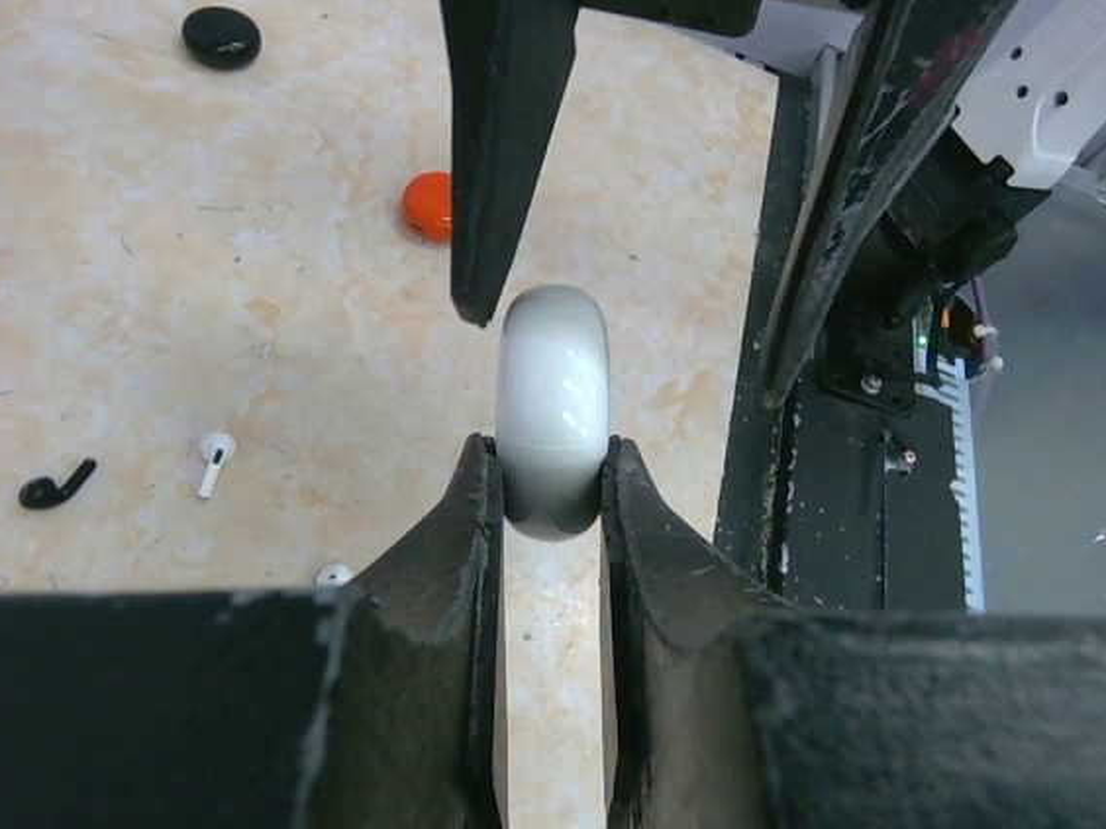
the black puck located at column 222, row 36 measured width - 1.9 inches
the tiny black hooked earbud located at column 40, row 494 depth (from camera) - 13.1 inches
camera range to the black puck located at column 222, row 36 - 19.8 inches
